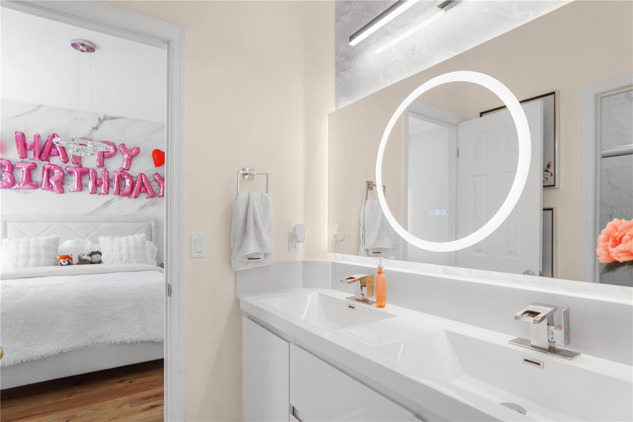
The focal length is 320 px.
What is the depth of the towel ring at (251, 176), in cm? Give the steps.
Edge pixels: (236, 180), (269, 180)
Real size ≈ 16.1 cm
Apparent size = 269 − 236 = 33 px
Distance = focal length × real size ÷ apparent size = 320 × 16.1 ÷ 33 = 156.1 cm
